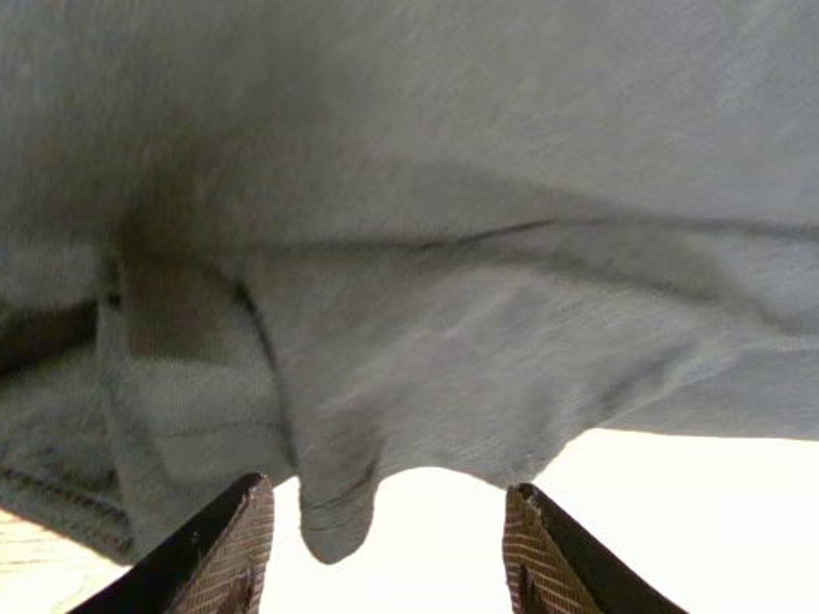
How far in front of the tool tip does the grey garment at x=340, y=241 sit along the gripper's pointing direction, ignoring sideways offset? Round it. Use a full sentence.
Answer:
Only counting the approach direction, the grey garment at x=340, y=241 is forward of the fingertip plane by 3 inches.
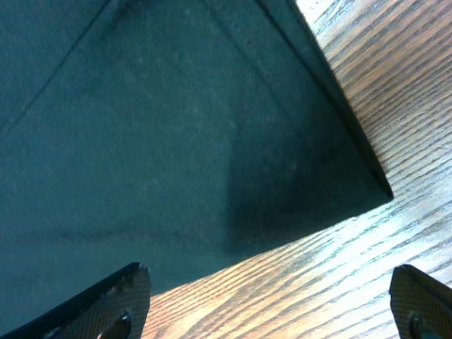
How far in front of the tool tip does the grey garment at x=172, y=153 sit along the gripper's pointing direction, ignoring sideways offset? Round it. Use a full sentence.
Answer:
Only counting the approach direction, the grey garment at x=172, y=153 is forward of the fingertip plane by 3 inches.
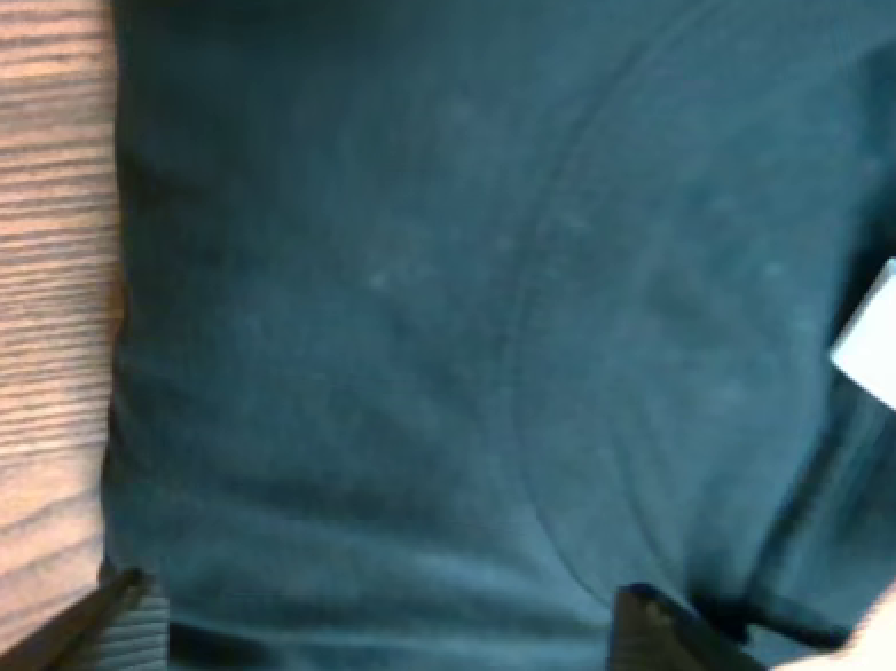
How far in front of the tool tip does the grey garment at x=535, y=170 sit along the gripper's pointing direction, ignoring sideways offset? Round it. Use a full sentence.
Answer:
Only counting the approach direction, the grey garment at x=535, y=170 is forward of the fingertip plane by 4 inches.
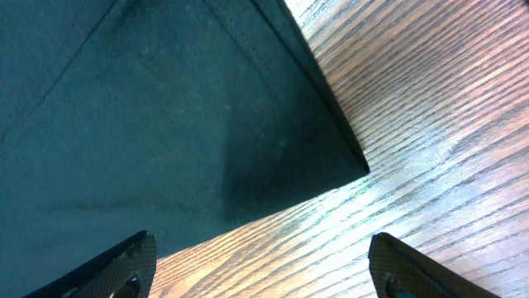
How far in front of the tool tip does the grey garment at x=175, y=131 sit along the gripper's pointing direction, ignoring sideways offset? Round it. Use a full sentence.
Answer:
Only counting the approach direction, the grey garment at x=175, y=131 is forward of the fingertip plane by 3 inches.
